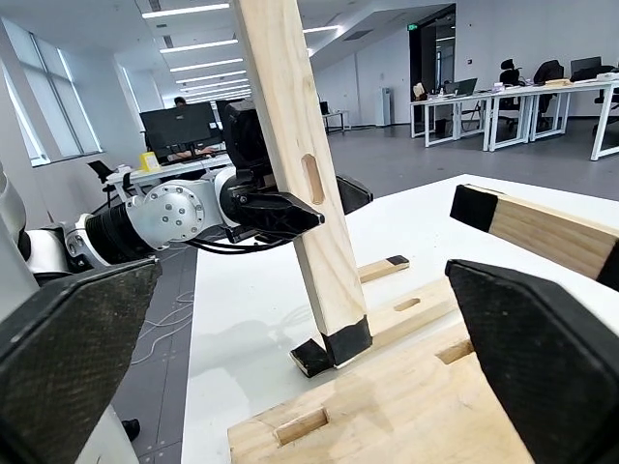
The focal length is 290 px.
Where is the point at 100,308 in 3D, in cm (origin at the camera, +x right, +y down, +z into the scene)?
(-4.8, 1.3, 6.9)

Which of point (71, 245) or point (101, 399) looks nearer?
point (101, 399)

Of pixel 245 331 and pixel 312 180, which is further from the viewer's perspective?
pixel 245 331

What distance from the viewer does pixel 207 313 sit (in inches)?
16.24

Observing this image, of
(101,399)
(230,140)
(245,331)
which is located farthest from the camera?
(245,331)

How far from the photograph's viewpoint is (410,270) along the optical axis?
0.414m

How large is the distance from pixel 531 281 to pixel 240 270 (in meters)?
0.482

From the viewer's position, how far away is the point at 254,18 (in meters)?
0.162

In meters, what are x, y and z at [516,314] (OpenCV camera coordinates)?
(0.045, 0.013, 0.063)

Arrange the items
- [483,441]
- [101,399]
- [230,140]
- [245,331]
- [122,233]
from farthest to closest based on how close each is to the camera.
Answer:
[245,331], [122,233], [230,140], [483,441], [101,399]

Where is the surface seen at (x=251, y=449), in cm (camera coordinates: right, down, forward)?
(-3.6, 13.5, 20.1)

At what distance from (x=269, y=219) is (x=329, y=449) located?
0.154 metres

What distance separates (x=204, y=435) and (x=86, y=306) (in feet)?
0.761

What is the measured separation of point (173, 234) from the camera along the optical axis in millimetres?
279

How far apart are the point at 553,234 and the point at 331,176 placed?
129mm

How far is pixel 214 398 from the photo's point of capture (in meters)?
0.278

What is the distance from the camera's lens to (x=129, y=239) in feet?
0.910

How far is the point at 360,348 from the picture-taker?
22.5 cm

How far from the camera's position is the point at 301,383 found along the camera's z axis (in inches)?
10.82

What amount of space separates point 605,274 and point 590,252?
0.012m

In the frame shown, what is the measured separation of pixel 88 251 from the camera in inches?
10.80

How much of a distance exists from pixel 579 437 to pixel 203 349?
1.157ft

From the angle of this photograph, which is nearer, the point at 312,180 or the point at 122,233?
the point at 312,180
